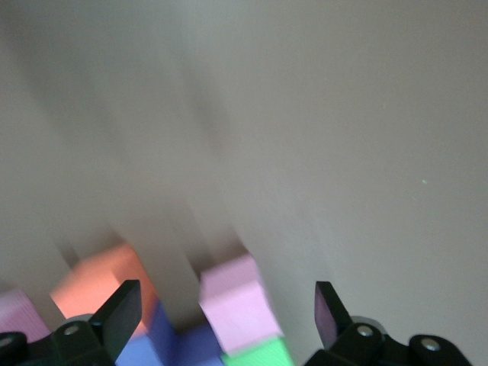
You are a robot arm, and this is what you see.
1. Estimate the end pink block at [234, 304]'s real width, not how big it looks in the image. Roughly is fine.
2 inches
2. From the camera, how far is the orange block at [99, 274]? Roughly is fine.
11 inches
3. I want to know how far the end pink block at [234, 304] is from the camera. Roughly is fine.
11 inches
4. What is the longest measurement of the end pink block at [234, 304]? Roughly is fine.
3 inches
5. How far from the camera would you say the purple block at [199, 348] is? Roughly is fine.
12 inches
